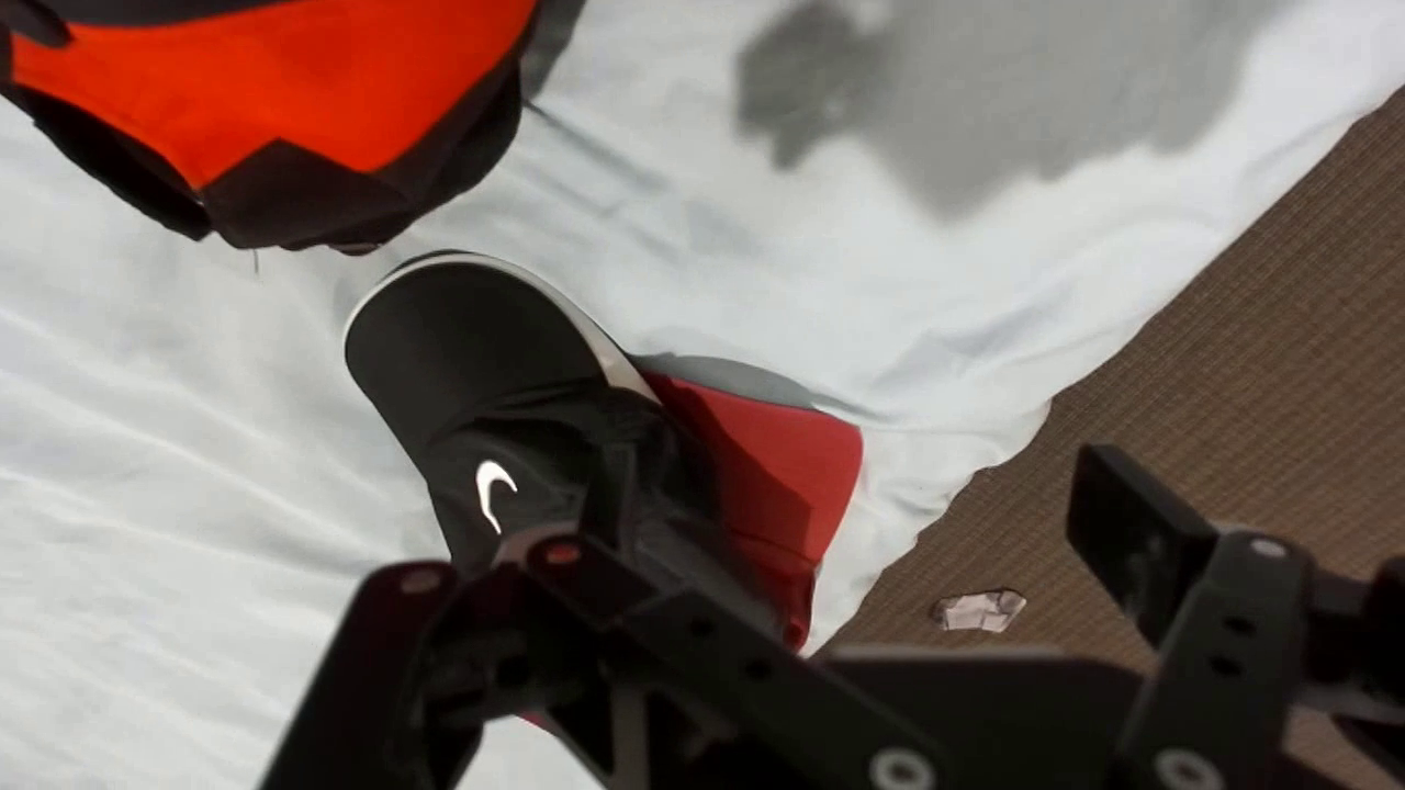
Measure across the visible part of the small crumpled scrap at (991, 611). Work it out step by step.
Real span ≈ 17.1 cm
Edge pixels: (934, 621), (1024, 606)
Span in the image = √((1024 − 934)² + (621 − 606)²) = 91 px
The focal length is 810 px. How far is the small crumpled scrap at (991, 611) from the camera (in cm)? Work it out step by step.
Depth = focal length × real span ÷ span in the image = 810 × 17.1 ÷ 91 = 152.2 cm
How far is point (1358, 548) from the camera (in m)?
1.425
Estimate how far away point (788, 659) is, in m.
0.087
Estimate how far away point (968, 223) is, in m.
0.320
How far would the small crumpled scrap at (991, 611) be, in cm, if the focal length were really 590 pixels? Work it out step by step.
Depth = focal length × real span ÷ span in the image = 590 × 17.1 ÷ 91 = 110.9 cm
